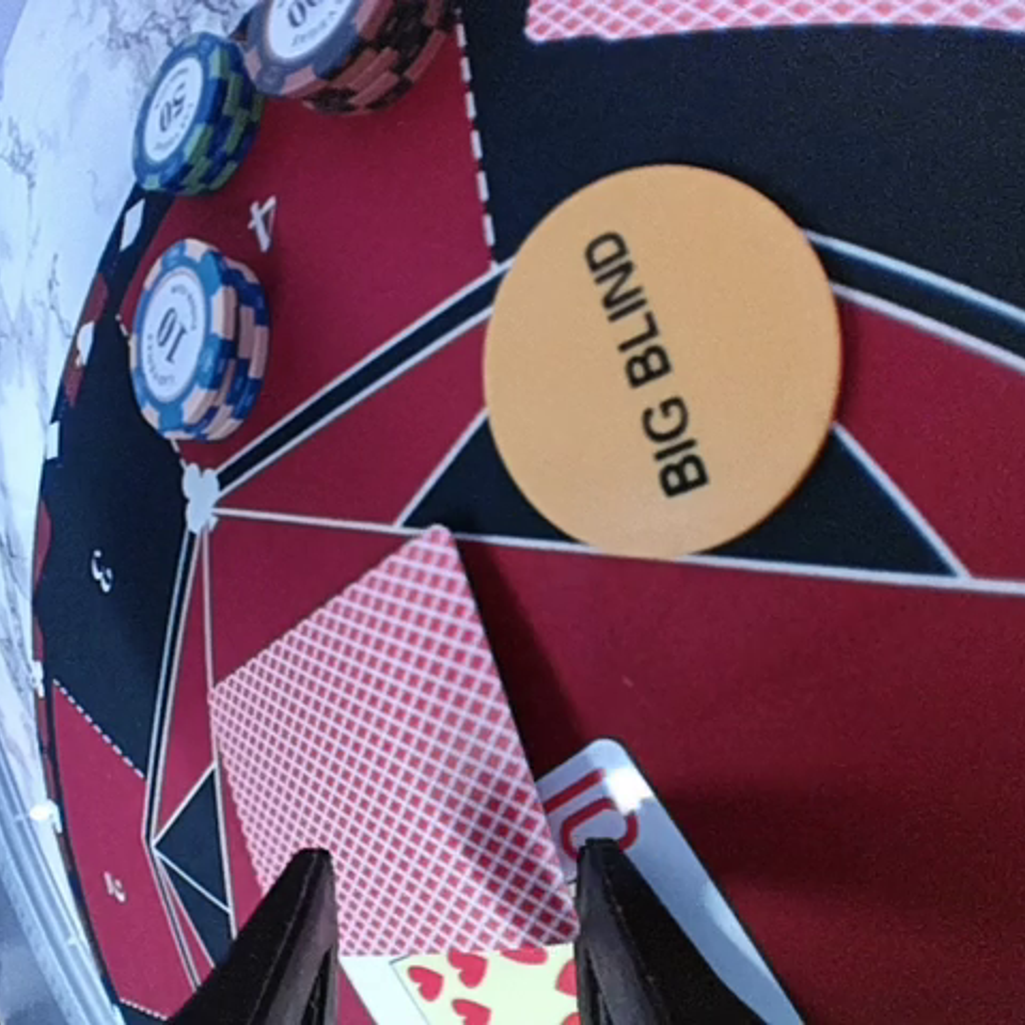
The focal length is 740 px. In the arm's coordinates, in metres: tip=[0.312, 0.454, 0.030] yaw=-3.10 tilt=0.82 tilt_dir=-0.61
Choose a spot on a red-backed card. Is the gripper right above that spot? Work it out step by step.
Red-backed card: at (368, 735)
Spot straight below the gripper: (504, 852)
Error right in the image ≈ -0.029 m
Error up in the image ≈ 0.013 m
Image right, in the arm's axes = (cos(yaw), sin(yaw)) = (cos(-3.10), sin(-3.10)) = (-0.999, -0.042)
Image up, in the arm's axes = (-sin(yaw), cos(yaw)) = (0.042, -0.999)
Move = error right × image right + error up × image up = -0.029 × (-0.999, -0.042) + 0.013 × (0.042, -0.999) = (0.030, -0.012) m
Target = tip + move = (0.312, 0.454) + (0.030, -0.012) = (0.342, 0.442) m
Distance to move = √(0.030² + (-0.012)²) = 0.032 m
Lined up (within 0.02 m)? 0.032 ≥ 0.02, so no
